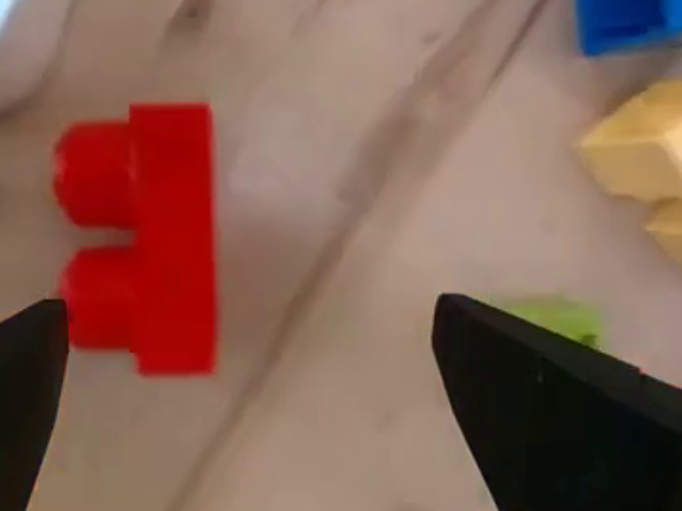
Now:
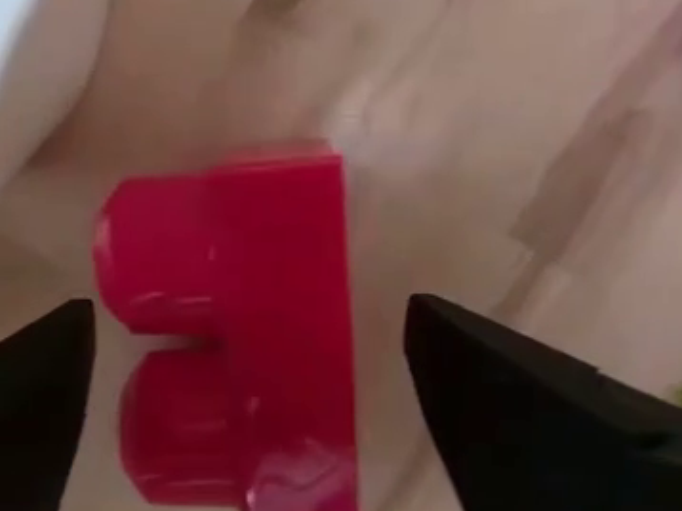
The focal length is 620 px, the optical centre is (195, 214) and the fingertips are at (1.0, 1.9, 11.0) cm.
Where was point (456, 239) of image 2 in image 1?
[299, 192]
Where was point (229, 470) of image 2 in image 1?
[132, 326]
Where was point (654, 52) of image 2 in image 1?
[420, 81]
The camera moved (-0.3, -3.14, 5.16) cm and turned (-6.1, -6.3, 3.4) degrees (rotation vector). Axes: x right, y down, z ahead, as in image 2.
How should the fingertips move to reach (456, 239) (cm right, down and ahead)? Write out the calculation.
Match in image 1: (299, 192)
Lens distortion: small
With the camera's turn undone = (299, 192) rotated by (6.1, 6.3, -3.4) degrees = (369, 116)
Disparity in y = 116 - 239 = -123 px
Pixels from centre = 116 - 214 = -98 px
Depth = (focal length × move down - pixels from centre × move ahead) / disparity = (620 × (-3.14) - (-98) × 5.16) / (-123) = (-1946.8 - (-505.68)) / (-123) = -1441.12 / (-123) = 11.7 cm
Right of the camera = (x - centre x) × depth / focal length = (456 - 195) × 11.7 / 620 = 4.9 cm
Down from the camera = (y - centre y) × depth / focal length = (239 - 214) × 11.7 / 620 = 0.5 cm
From the fingertips = (right, down, depth) - fingertips = (4.9, 0.5, 11.7) - (1.0, 1.9, 11.0) = (3.9, -1.4, 0.7) cm
Between the fingers? maybe
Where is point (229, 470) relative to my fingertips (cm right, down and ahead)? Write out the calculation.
Match in image 1: (132, 326)
Lens distortion: small
With the camera's turn undone = (132, 326) rotated by (6.1, 6.3, -3.4) degrees = (205, 260)
Disparity in y = 260 - 470 = -210 px
Pixels from centre = 260 - 214 = 46 px
Depth = (focal length × move down - pixels from centre × move ahead) / disparity = (620 × (-3.14) - 46 × 5.16) / (-210) = (-1946.8 - 237.36) / (-210) = -2184.16 / (-210) = 10.4 cm
Right of the camera = (x - centre x) × depth / focal length = (229 - 195) × 10.4 / 620 = 0.6 cm
Down from the camera = (y - centre y) × depth / focal length = (470 - 214) × 10.4 / 620 = 4.3 cm
From the fingertips = (right, down, depth) - fingertips = (0.6, 4.3, 10.4) - (1.0, 1.9, 11.0) = (-0.4, 2.4, -0.6) cm
Between the fingers? no
